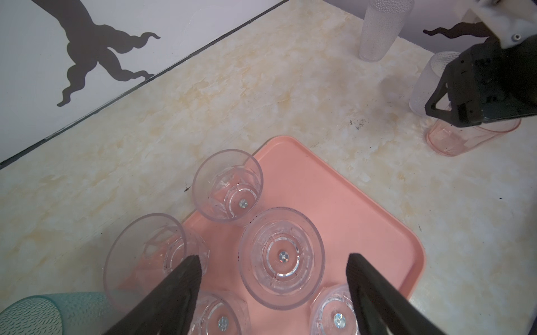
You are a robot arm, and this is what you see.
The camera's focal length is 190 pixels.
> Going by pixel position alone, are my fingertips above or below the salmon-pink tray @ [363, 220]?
Below.
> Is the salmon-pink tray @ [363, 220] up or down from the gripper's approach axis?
Down.
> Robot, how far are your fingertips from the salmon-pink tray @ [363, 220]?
22.3 cm.
